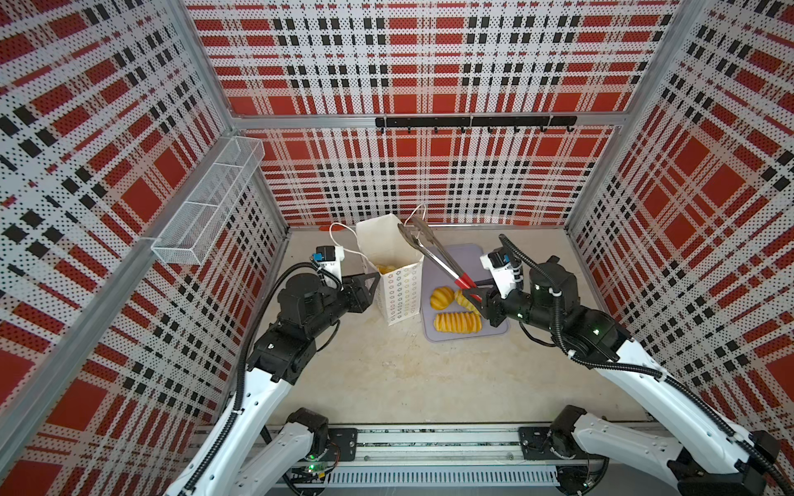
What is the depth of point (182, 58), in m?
0.748
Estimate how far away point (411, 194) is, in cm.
116.7
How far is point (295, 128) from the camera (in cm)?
95.1
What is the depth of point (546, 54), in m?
0.793
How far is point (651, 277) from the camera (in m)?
0.854
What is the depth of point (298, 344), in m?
0.492
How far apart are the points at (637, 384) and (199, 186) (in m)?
0.966
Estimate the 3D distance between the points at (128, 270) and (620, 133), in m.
1.291
